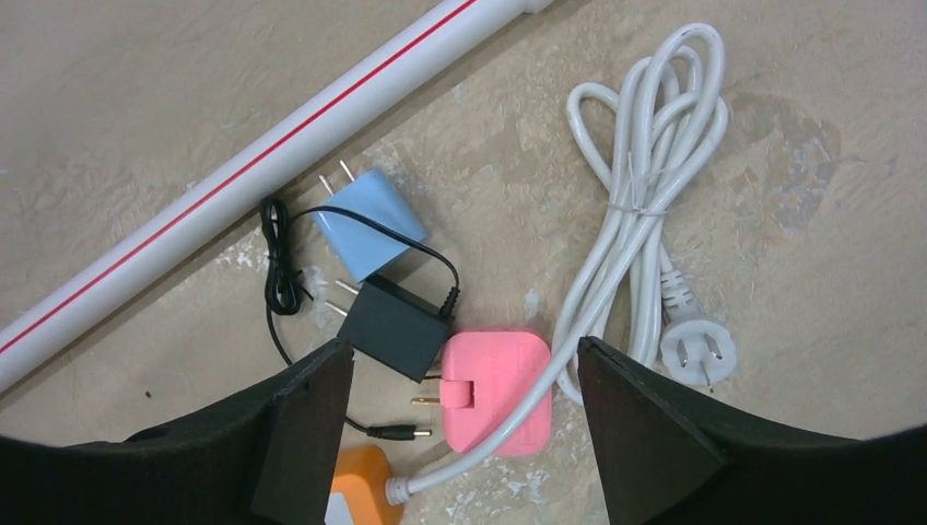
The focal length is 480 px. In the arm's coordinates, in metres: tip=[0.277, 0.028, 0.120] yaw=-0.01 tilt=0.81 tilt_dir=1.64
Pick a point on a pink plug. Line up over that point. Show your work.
Pink plug: pixel (493, 361)
Spot straight below the gripper: (486, 317)
Error right in the image ≈ 0.004 m
Error up in the image ≈ -0.021 m
Image right, in the arm's axes = (cos(yaw), sin(yaw)) = (cos(-0.01), sin(-0.01)) = (1.000, -0.010)
Image up, in the arm's axes = (-sin(yaw), cos(yaw)) = (0.010, 1.000)
Move = error right * image right + error up * image up = 0.004 * (1.000, -0.010) + (-0.021) * (0.010, 1.000) = (0.004, -0.021) m
Target = tip + move = (0.277, 0.028) + (0.004, -0.021) = (0.281, 0.007) m
Length of the move = sqrt(0.004^2 + (-0.021)^2) = 0.021 m
Lined up before the move (within 0.02 m)? 0.021 >= 0.02, so no
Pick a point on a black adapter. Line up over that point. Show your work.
Black adapter: pixel (397, 327)
Spot straight below the gripper: (486, 317)
Error right in the image ≈ -0.042 m
Error up in the image ≈ -0.002 m
Image right, in the arm's axes = (cos(yaw), sin(yaw)) = (cos(-0.01), sin(-0.01)) = (1.000, -0.010)
Image up, in the arm's axes = (-sin(yaw), cos(yaw)) = (0.010, 1.000)
Move = error right * image right + error up * image up = -0.042 * (1.000, -0.010) + (-0.002) * (0.010, 1.000) = (-0.042, -0.002) m
Target = tip + move = (0.277, 0.028) + (-0.042, -0.002) = (0.235, 0.026) m
Length of the move = sqrt((-0.042)^2 + (-0.002)^2) = 0.042 m
Lined up before the move (within 0.02 m)? 0.042 >= 0.02, so no
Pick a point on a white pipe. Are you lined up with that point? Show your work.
White pipe: pixel (455, 26)
Spot straight below the gripper: (486, 317)
Error right in the image ≈ -0.011 m
Error up in the image ≈ 0.139 m
Image right, in the arm's axes = (cos(yaw), sin(yaw)) = (cos(-0.01), sin(-0.01)) = (1.000, -0.010)
Image up, in the arm's axes = (-sin(yaw), cos(yaw)) = (0.010, 1.000)
Move = error right * image right + error up * image up = -0.011 * (1.000, -0.010) + 0.139 * (0.010, 1.000) = (-0.010, 0.139) m
Target = tip + move = (0.277, 0.028) + (-0.010, 0.139) = (0.267, 0.167) m
Length of the move = sqrt((-0.010)^2 + 0.139^2) = 0.139 m
Lined up (within 0.02 m)? 0.139 >= 0.02, so no
